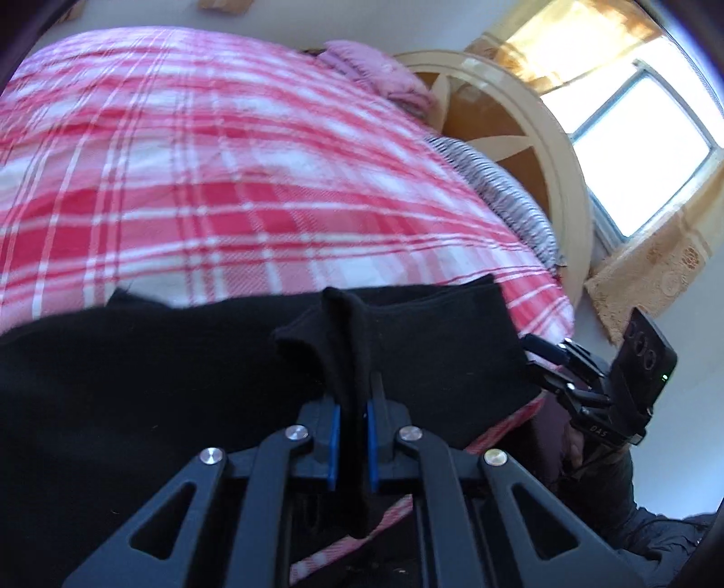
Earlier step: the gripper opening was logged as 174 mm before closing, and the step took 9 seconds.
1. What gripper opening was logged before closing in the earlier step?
The gripper opening was logged as 174 mm.
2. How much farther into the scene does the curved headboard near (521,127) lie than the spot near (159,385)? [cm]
about 74.4 cm
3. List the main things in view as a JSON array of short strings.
["bed", "plaid bed cover", "black cloth item", "pink pillow", "striped pillow", "curved headboard", "window", "curtains", "gripper", "second gripper with a device mounted on it"]
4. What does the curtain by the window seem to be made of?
The curtain seems to be made of a thin woven fabric.
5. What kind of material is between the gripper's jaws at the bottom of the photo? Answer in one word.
Fabric
